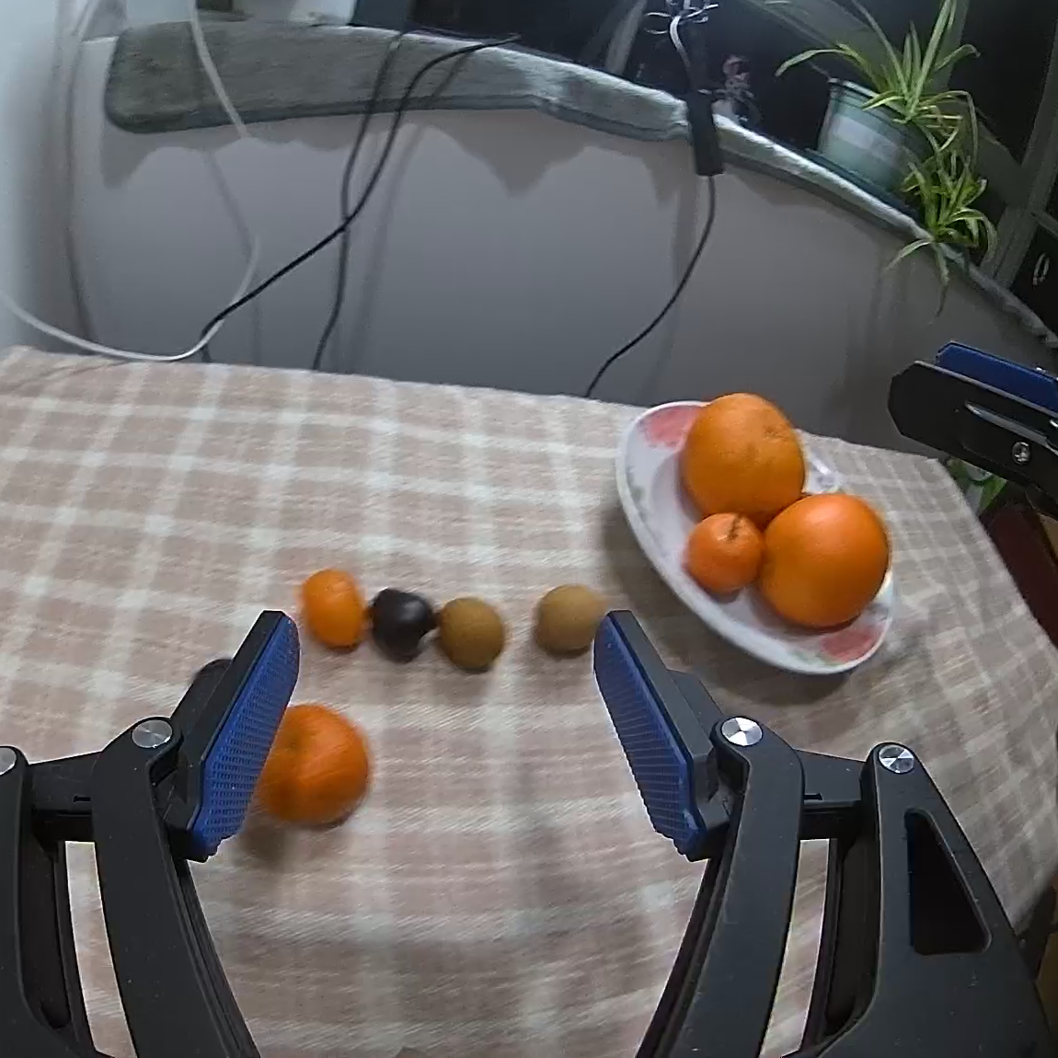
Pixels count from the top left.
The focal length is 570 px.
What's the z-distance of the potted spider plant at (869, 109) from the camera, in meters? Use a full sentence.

The range from the camera to the potted spider plant at (869, 109) is 0.372 m.

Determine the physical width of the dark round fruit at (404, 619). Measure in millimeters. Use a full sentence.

Measured across, the dark round fruit at (404, 619) comes to 23 mm.

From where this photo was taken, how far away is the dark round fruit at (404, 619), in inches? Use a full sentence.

Seen from the camera, the dark round fruit at (404, 619) lies at a depth of 7.8 in.

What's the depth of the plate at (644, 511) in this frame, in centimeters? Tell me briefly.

The plate at (644, 511) is at a depth of 25.0 cm.

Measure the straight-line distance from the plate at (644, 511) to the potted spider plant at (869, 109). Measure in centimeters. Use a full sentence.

The direct distance between the plate at (644, 511) and the potted spider plant at (869, 109) works out to 54.5 cm.

